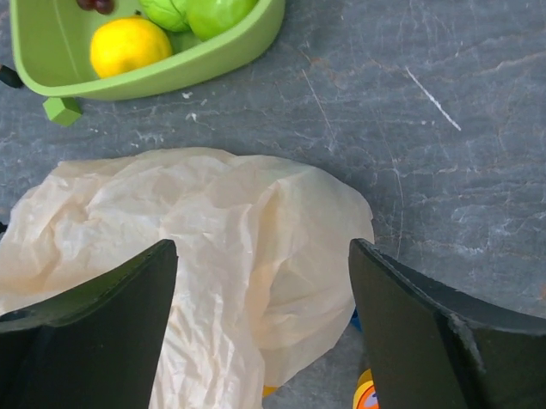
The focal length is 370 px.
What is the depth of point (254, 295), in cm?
20.8
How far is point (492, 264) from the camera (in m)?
0.274
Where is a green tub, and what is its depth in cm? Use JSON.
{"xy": [53, 27], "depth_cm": 39.3}
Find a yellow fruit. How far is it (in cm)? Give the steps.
Position in the image: (129, 43)
Opposite edges: (90, 55), (163, 32)
Apparent size = sqrt((163 - 90)**2 + (55 - 32)**2) = 77 px
Physical size ~ 7.0 cm
Depth = focal length * physical size / apparent size = 370 * 7.0 / 77 = 33.6 cm
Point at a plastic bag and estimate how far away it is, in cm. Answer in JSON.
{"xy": [260, 217], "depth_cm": 22.4}
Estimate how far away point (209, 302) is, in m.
0.192
